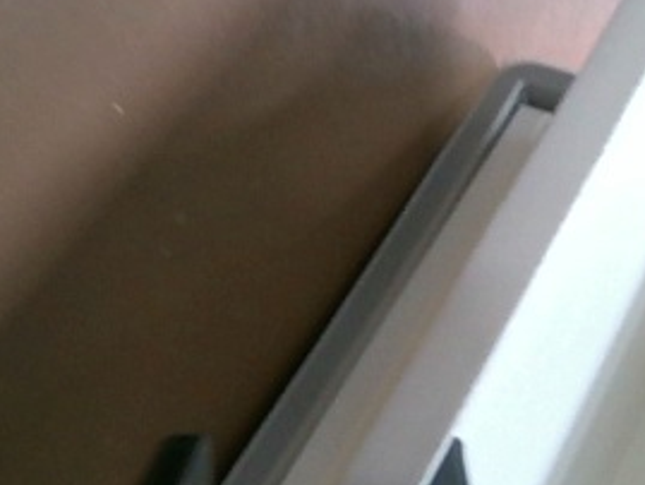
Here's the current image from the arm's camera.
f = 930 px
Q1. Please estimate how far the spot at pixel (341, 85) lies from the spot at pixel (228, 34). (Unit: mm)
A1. Just about 59 mm.

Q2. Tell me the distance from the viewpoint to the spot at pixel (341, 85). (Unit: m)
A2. Roughly 0.255 m from the viewpoint.

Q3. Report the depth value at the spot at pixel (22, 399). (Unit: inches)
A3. About 7.8 in from the camera.

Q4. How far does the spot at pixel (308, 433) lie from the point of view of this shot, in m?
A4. The depth is 0.289 m.

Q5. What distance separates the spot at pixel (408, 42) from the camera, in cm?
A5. Approximately 27.8 cm.

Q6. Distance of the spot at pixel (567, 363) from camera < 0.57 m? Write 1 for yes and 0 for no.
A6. 1

